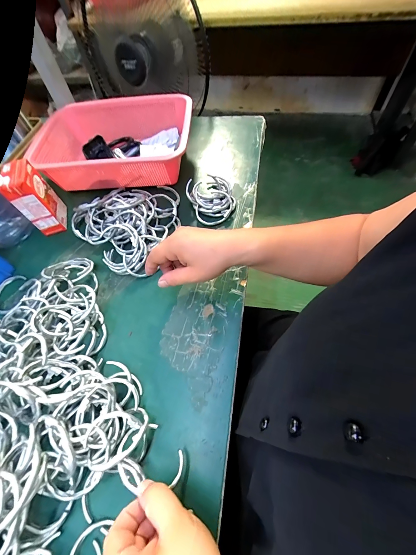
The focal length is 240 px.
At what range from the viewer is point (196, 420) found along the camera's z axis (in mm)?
277

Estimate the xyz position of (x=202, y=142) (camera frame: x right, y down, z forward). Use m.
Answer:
(-0.012, -0.301, 0.543)

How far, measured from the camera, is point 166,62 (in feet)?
2.01

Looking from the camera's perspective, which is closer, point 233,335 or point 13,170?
point 233,335

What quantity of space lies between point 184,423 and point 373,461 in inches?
7.95

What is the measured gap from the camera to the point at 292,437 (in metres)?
0.17

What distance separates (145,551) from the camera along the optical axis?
7.02 inches

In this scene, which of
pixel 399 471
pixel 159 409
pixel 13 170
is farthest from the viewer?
pixel 13 170

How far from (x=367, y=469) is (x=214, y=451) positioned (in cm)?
17.9

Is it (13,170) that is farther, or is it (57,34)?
(57,34)

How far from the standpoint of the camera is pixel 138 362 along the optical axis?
1.037 feet

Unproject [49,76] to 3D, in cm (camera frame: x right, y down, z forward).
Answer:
(-31.6, -39.9, 48.4)

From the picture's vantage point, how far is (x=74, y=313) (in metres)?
0.34

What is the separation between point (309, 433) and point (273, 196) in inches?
56.92

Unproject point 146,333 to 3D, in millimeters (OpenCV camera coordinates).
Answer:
(-85, 77, 336)

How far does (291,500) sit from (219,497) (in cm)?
13.1

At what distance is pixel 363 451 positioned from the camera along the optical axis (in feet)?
0.42

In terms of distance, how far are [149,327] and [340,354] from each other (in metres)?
0.24

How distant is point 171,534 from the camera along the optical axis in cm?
18.2

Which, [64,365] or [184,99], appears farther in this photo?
[184,99]

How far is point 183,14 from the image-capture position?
0.53 m

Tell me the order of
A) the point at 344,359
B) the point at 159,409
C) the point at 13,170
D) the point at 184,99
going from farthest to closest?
1. the point at 184,99
2. the point at 13,170
3. the point at 159,409
4. the point at 344,359

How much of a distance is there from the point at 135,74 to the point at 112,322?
640mm
